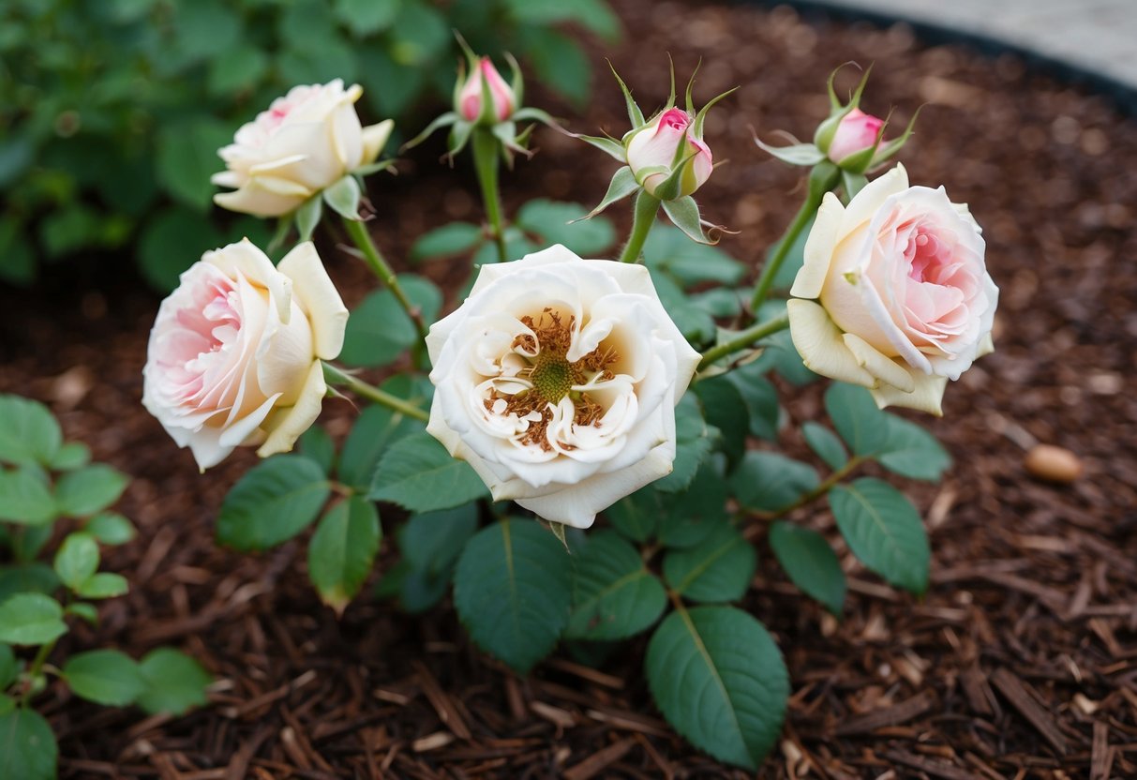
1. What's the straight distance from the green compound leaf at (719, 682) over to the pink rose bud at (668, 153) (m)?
0.182 meters
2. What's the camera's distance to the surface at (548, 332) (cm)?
36.1 centimeters
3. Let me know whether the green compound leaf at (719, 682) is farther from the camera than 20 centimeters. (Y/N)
Y
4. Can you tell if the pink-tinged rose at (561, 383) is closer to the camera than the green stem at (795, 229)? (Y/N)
Y
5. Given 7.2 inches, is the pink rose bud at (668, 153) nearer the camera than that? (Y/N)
N
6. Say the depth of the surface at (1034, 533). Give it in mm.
551 millimeters
